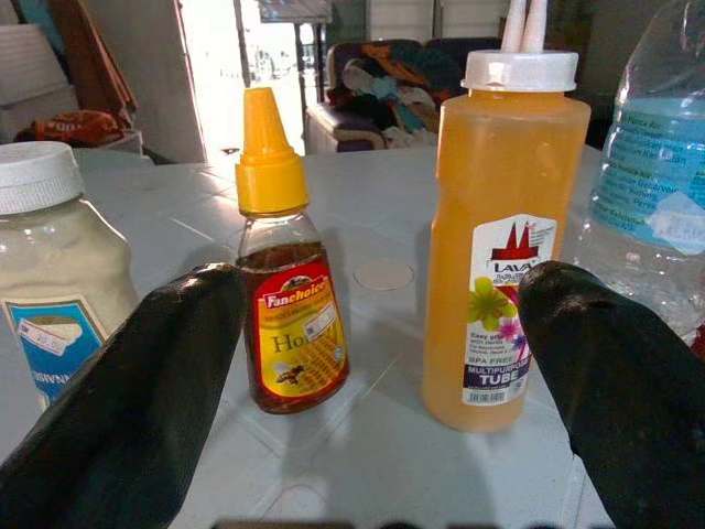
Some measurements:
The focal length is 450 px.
[request] Work out how long the bottle located at x=297, y=352 is.
[reply] 16.2 centimetres
